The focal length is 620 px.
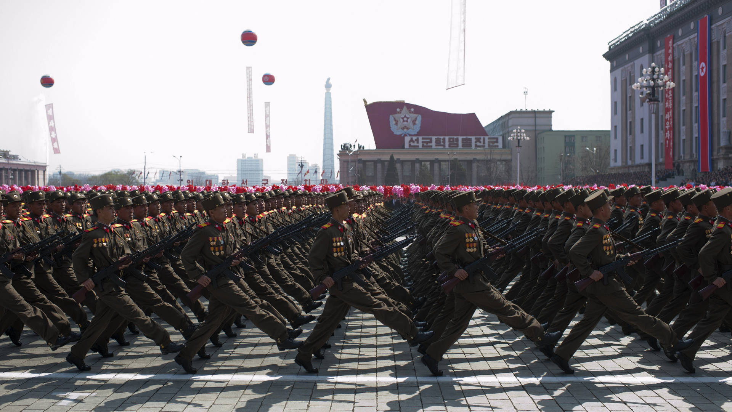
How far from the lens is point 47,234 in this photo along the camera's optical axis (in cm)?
876

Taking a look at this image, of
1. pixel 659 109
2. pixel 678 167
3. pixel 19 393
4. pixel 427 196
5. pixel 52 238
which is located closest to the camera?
pixel 19 393

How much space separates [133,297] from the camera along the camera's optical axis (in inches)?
278

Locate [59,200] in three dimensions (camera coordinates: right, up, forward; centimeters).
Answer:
(-472, 9, 959)

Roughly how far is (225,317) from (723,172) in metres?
36.7

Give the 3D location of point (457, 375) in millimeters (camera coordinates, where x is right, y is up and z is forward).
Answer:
(947, -1753, 6430)

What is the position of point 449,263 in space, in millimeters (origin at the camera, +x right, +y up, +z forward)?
(836, -579, 6215)

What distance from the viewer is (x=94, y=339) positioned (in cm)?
661

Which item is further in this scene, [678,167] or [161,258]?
[678,167]

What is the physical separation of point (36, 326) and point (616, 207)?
8.86 meters

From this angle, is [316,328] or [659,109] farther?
[659,109]

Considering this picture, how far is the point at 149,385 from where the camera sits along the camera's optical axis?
20.1 ft

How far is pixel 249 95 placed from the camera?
6775cm

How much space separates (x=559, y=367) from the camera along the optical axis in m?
6.46

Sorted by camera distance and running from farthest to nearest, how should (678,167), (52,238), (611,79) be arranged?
(611,79) > (678,167) > (52,238)

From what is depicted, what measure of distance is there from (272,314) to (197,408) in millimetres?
1619

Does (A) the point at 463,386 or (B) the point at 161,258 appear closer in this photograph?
(A) the point at 463,386

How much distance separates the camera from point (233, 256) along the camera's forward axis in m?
6.56

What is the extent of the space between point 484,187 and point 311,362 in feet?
47.9

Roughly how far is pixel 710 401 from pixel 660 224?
12.4 feet

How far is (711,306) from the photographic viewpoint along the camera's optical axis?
6.38 metres

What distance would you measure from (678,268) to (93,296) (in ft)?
23.5

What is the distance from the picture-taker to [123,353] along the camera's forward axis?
741cm
